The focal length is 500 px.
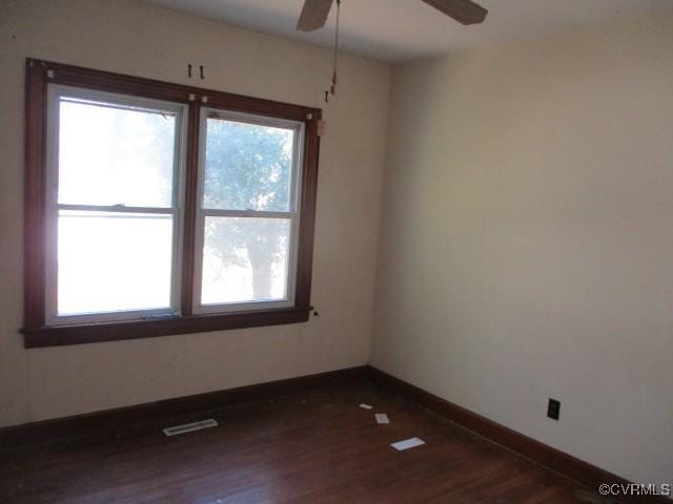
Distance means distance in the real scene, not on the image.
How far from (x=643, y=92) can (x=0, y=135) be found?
130 inches

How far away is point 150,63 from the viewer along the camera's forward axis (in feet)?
9.76

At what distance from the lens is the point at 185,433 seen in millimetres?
3102

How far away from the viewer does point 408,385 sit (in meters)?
3.88

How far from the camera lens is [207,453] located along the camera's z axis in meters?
2.88

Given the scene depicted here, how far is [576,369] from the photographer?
282cm

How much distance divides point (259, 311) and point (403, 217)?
4.35 feet

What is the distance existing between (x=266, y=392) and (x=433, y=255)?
5.18 feet

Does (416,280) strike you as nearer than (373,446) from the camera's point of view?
No

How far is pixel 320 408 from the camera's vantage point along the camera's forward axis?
359 cm

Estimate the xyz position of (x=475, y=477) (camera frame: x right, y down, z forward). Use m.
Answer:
(0.78, 1.26, 2.81)

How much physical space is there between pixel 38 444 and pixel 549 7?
3615mm

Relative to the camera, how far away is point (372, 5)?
2.71 meters

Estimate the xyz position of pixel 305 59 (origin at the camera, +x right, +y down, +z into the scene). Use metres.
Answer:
(-0.22, -1.37, 3.56)

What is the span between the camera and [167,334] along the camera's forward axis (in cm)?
322

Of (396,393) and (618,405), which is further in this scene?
(396,393)

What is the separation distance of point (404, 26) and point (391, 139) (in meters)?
1.10

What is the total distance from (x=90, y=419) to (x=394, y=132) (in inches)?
115

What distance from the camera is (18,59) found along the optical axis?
262cm

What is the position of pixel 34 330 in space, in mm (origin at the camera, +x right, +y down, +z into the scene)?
(-1660, 430, 2760)

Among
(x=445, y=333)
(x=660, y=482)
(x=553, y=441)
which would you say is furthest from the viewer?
(x=445, y=333)

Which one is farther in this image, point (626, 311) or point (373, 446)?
point (373, 446)

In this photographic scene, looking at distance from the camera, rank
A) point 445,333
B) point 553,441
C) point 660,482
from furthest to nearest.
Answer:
point 445,333
point 553,441
point 660,482
